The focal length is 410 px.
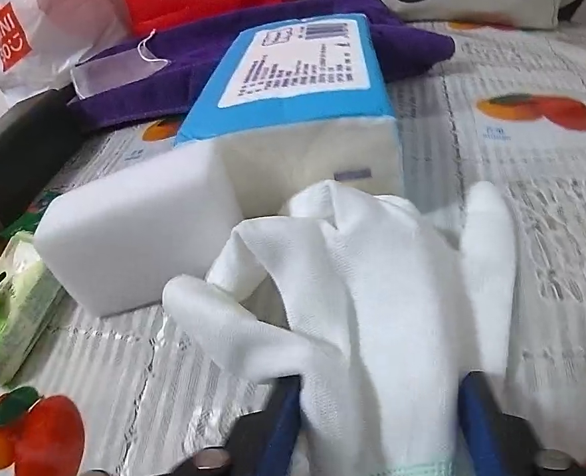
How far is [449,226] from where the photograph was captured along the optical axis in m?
0.168

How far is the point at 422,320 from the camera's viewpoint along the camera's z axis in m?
0.110

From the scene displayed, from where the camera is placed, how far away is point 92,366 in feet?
0.510

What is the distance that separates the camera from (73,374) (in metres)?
0.154

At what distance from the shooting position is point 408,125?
0.235m

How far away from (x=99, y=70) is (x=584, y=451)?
52.5cm

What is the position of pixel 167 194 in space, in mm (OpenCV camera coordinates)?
(-44, -15, 139)

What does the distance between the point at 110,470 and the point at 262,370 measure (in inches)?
2.86

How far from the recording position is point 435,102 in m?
0.253

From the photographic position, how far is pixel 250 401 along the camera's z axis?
12.9 centimetres

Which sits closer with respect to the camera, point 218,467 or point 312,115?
point 218,467

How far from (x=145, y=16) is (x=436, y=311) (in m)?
0.572

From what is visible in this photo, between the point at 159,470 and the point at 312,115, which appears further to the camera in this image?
the point at 312,115

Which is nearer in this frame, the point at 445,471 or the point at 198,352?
the point at 445,471

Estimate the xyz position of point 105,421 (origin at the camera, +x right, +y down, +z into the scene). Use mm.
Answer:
(-76, 67, 135)

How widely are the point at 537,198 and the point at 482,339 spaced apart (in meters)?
0.092

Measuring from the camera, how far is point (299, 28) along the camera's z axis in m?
0.231
